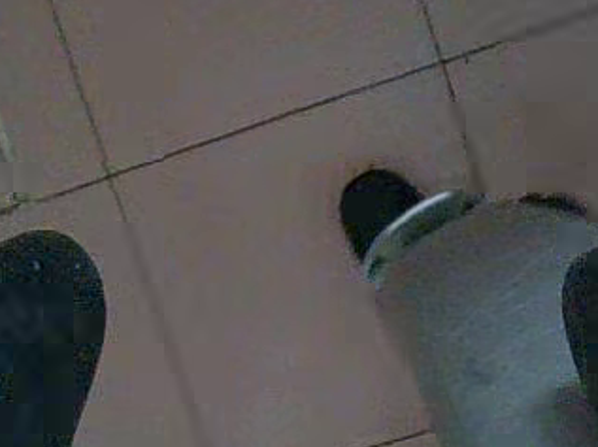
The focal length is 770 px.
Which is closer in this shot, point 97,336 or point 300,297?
point 97,336

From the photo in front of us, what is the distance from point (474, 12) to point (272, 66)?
0.168 metres

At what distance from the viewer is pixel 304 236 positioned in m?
0.636

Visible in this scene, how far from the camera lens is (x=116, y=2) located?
0.628m

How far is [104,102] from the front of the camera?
636 millimetres

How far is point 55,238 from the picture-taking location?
96mm

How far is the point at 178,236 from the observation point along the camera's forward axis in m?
0.642

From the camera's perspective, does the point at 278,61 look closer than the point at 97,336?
No

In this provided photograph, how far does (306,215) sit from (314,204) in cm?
1.1

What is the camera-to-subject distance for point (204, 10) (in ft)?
2.051

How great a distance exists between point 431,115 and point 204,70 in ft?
0.620

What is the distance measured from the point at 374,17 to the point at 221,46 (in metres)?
0.126

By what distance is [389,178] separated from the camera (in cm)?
61.7

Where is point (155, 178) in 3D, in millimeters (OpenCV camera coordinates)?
(-120, -38, 639)

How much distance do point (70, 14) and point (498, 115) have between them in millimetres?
362

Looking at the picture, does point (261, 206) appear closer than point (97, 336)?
No

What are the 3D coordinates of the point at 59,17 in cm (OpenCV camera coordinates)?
(-19.9, -17.1, 63.2)

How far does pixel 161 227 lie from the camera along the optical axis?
2.108 ft

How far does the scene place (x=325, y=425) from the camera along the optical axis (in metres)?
0.649

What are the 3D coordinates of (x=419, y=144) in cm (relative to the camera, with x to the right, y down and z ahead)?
(9.9, -6.4, 62.4)

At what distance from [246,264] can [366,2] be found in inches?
9.29
